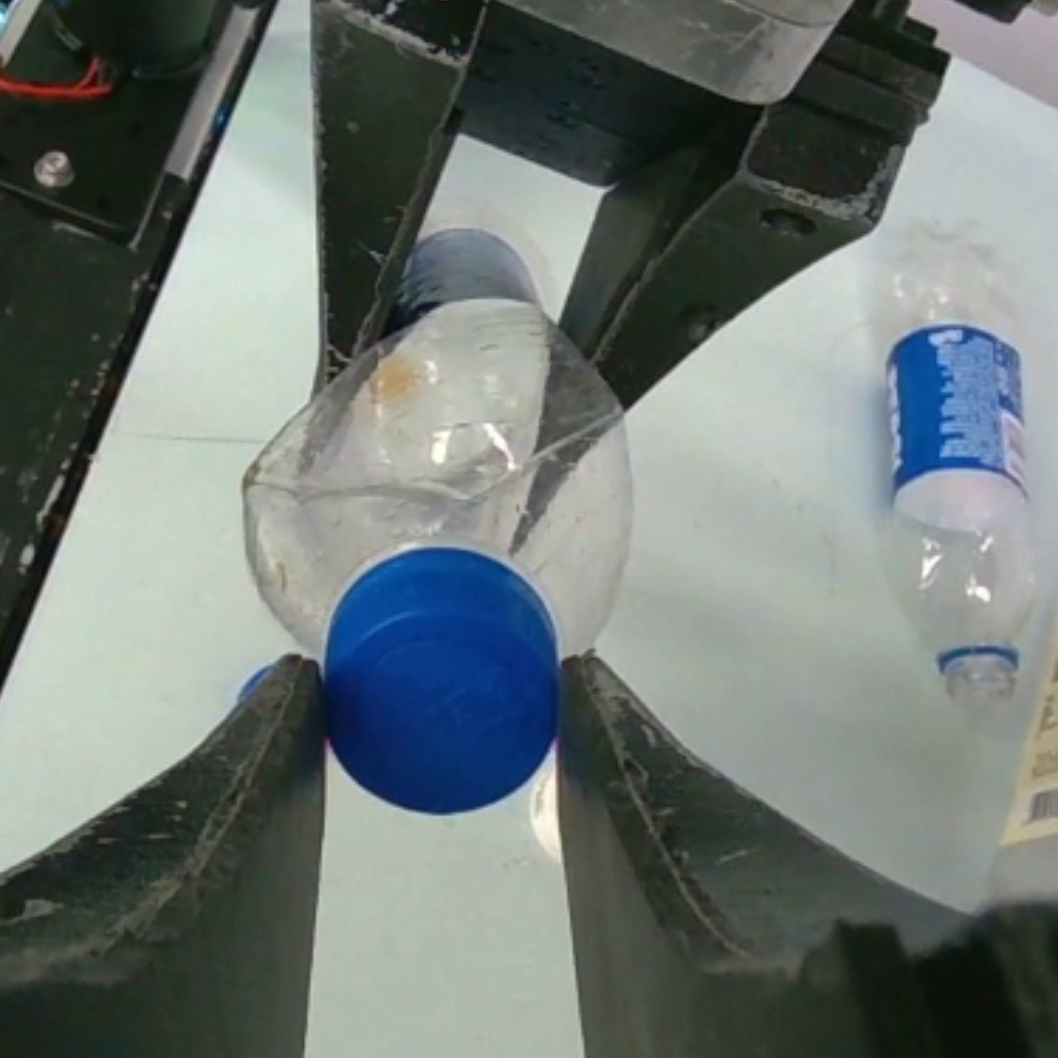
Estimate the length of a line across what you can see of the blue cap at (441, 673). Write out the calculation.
Physical span ≈ 3.2 cm
Endpoints: (441, 548), (441, 813)
Span in the image = 813 − 548 = 265 px
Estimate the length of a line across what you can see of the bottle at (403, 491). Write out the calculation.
Physical span ≈ 6.2 cm
Endpoints: (299, 412), (596, 637)
Span in the image = √((596 − 299)² + (637 − 412)²) = 373 px
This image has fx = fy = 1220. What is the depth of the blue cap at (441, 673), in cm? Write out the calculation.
Depth = focal length × physical span ÷ span in the image = 1220 × 3.2 ÷ 265 = 14.7 cm
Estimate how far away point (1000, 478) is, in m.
0.515
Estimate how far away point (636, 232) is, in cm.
20.6
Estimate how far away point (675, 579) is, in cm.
50.3
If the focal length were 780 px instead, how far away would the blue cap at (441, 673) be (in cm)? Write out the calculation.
Depth = focal length × physical span ÷ span in the image = 780 × 3.2 ÷ 265 = 9.4 cm
